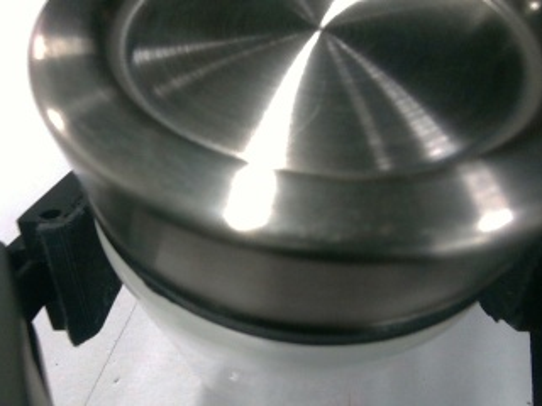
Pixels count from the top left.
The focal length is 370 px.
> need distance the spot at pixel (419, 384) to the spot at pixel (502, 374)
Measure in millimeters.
43 mm
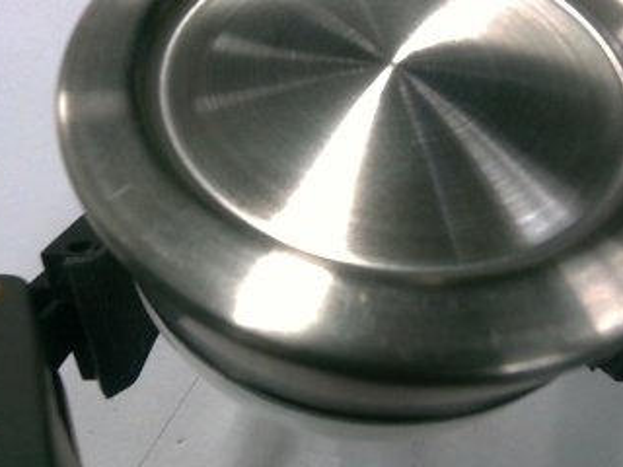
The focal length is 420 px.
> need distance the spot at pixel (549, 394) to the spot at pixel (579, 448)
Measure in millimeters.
22 mm
